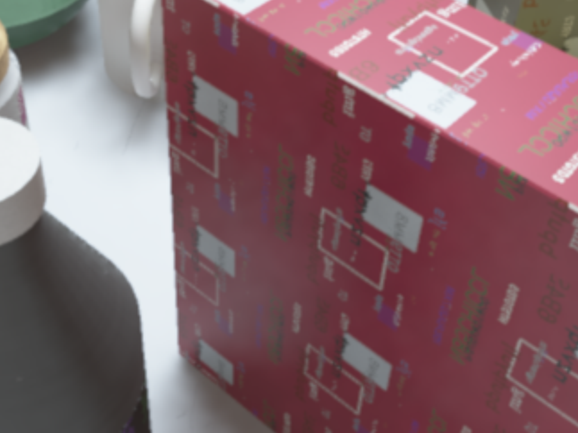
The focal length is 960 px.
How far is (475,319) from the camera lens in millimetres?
273

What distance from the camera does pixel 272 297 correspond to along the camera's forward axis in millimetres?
344

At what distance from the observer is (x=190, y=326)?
40.4cm

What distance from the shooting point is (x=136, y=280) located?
455mm

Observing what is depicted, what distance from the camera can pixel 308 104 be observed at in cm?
27.1

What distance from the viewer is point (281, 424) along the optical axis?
0.40 metres

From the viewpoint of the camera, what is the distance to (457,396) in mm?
299

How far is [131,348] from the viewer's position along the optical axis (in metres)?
0.25
